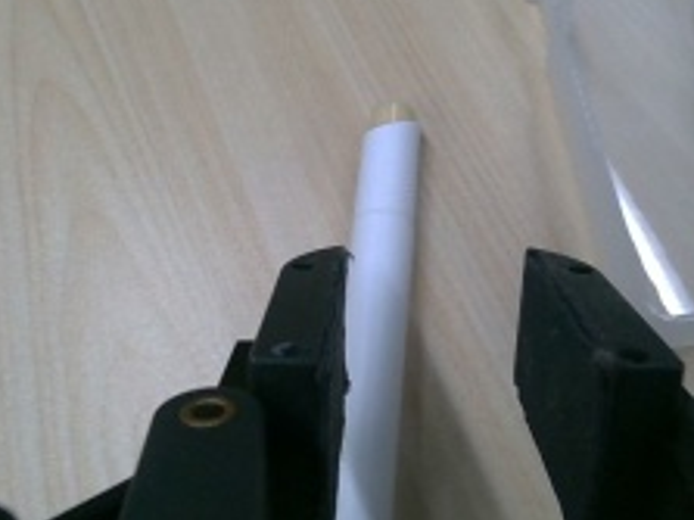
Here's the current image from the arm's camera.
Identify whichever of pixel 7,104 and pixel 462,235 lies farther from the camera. pixel 7,104
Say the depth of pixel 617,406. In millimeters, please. 70
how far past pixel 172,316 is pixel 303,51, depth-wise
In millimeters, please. 26
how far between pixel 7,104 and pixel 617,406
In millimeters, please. 168
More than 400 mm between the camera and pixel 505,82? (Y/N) N
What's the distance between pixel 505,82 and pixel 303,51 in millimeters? 52
